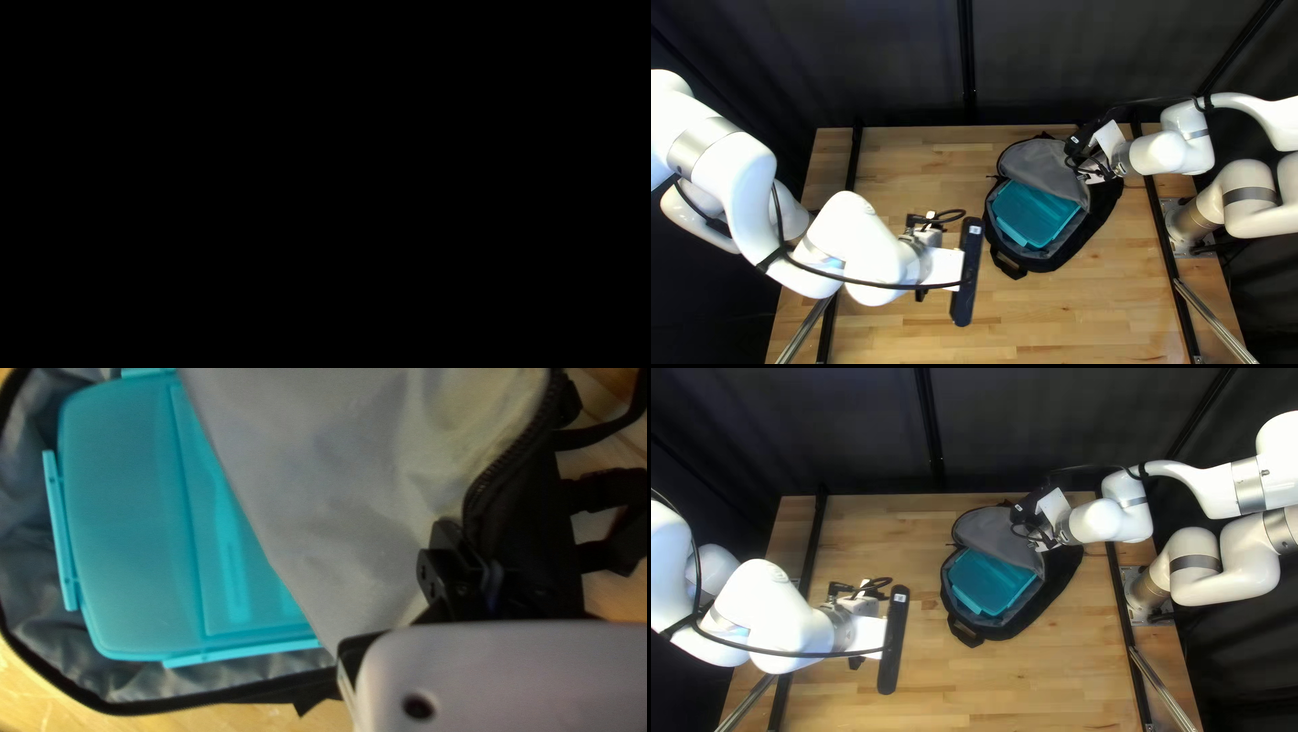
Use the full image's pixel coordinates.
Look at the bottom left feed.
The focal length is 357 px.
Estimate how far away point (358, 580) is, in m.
0.18
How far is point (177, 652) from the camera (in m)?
0.24
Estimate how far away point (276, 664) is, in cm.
25.2
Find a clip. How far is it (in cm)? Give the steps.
Location: (61, 529)
Endpoints: (48, 450), (73, 611)
Apparent size = √((73 - 48)² + (611 - 450)²) = 163 px
Actual size ≈ 11.1 cm
Depth = focal length × actual size / apparent size = 357 × 11.1 / 163 = 24.3 cm
